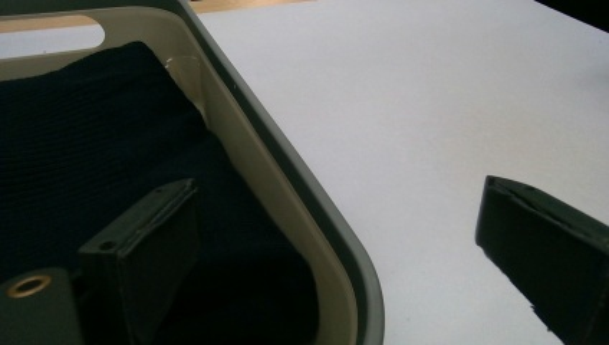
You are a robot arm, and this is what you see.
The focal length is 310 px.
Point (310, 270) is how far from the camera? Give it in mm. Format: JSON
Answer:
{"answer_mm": 119}
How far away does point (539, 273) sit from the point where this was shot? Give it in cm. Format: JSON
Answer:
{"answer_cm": 7.2}
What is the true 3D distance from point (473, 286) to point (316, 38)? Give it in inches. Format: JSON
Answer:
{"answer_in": 12.4}
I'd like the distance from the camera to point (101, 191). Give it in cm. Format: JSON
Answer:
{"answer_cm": 15.8}
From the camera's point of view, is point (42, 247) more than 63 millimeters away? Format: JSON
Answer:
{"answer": true}
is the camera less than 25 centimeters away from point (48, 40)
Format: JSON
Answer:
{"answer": false}
